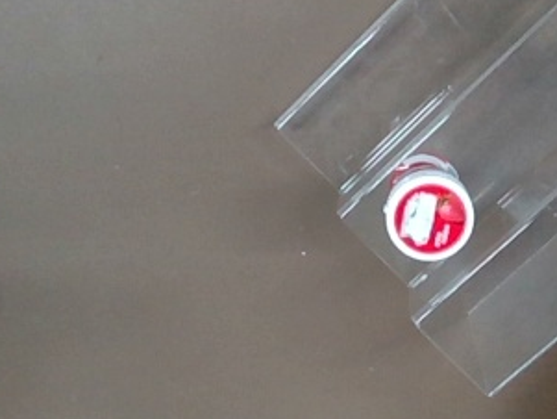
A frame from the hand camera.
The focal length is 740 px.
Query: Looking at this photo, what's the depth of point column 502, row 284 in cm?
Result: Roughly 53.8 cm.
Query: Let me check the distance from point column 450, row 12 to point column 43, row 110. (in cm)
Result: approx 32.9 cm
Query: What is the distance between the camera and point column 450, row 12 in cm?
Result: Around 54.8 cm.
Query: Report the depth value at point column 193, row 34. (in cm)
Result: About 58.2 cm.
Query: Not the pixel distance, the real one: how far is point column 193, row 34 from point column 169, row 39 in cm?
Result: ~1.9 cm
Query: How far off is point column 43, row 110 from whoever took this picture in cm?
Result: The depth is 61.8 cm.
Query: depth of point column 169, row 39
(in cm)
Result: Maybe 58.6 cm.
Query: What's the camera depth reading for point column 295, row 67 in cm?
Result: That's 57.8 cm.
